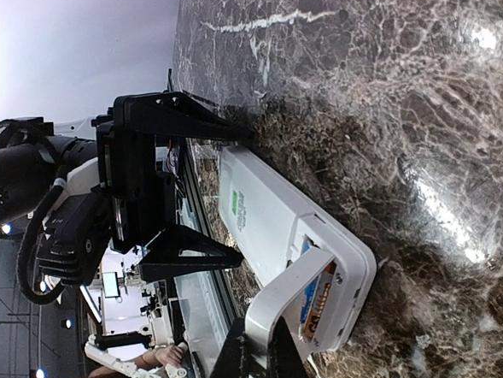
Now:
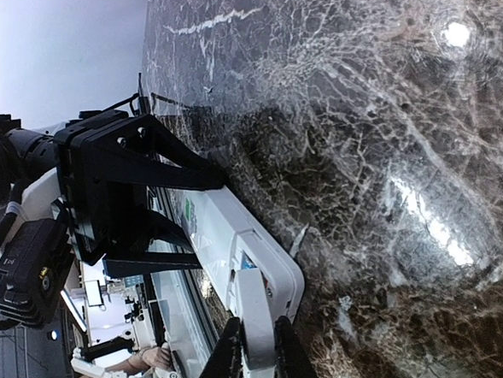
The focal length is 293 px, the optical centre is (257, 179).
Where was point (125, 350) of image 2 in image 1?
[141, 345]
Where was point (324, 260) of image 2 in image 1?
[404, 296]
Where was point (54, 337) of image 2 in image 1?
[68, 325]
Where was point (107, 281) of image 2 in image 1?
[125, 274]
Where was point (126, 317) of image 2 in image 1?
[142, 310]
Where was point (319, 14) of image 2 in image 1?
[419, 28]
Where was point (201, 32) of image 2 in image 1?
[251, 31]
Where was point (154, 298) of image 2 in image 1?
[175, 296]
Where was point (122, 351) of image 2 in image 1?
[137, 345]
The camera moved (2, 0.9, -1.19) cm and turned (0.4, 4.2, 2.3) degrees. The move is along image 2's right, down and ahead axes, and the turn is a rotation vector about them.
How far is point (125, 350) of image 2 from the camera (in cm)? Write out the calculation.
In image 1: (141, 345)
Lens distortion: too large to triangulate
Estimated depth ≈ 89.7 cm
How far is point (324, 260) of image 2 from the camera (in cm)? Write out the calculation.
In image 1: (404, 296)
Lens distortion: too large to triangulate
Estimated depth ≈ 9.7 cm
